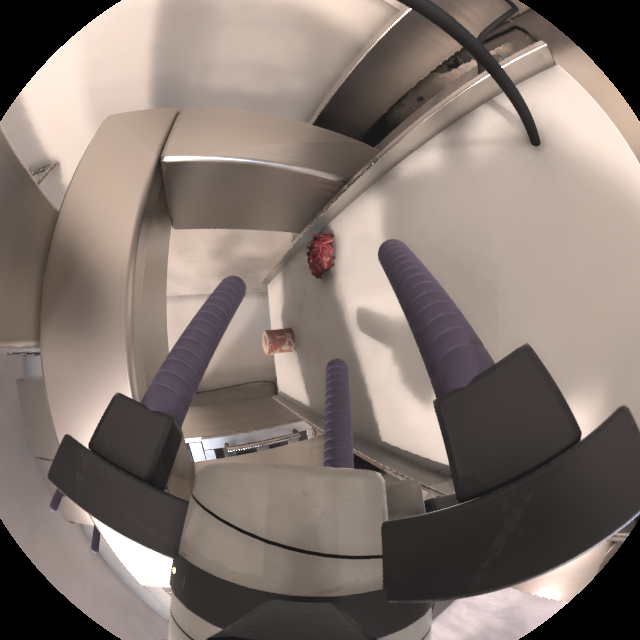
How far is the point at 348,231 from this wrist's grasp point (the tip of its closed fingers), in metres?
0.098

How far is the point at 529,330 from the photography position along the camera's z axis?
75 mm

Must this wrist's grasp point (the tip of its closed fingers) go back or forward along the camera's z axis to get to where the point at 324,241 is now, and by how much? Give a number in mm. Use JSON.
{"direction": "forward", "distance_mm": 77}

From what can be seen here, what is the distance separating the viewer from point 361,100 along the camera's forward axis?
0.611 ft

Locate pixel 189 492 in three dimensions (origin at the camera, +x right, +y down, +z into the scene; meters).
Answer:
(-0.113, 0.150, 0.133)

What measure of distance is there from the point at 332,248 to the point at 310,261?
0.030 metres

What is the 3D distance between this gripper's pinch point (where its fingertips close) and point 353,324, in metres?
0.073

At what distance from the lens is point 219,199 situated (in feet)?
0.584

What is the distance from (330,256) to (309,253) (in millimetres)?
26

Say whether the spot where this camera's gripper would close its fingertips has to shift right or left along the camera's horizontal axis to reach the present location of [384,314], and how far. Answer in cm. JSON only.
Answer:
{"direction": "right", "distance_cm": 4.9}

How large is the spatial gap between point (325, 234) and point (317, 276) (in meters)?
0.044

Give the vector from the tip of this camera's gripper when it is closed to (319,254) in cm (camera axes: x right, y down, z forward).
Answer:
(-0.1, -5.5, 7.8)

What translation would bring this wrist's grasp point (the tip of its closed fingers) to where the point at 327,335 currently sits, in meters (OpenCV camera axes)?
(0.008, 0.027, 0.109)

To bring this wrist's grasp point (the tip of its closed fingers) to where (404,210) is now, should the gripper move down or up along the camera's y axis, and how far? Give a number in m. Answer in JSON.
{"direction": "up", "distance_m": 0.067}

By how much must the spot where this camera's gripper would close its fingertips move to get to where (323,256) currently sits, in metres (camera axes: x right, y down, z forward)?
(0.003, -0.053, 0.079)

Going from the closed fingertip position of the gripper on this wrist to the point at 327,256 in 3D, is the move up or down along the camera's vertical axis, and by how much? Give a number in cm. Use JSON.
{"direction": "up", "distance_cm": 5.3}

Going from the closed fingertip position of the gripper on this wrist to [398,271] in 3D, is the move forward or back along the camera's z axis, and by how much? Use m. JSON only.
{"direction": "back", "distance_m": 0.058}

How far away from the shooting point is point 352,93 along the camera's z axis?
0.575 feet

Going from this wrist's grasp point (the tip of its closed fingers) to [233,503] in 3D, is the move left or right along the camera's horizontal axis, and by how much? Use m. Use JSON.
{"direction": "left", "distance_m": 0.016}

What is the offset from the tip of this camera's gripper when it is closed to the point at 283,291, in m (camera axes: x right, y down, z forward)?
(-0.061, -0.037, 0.232)
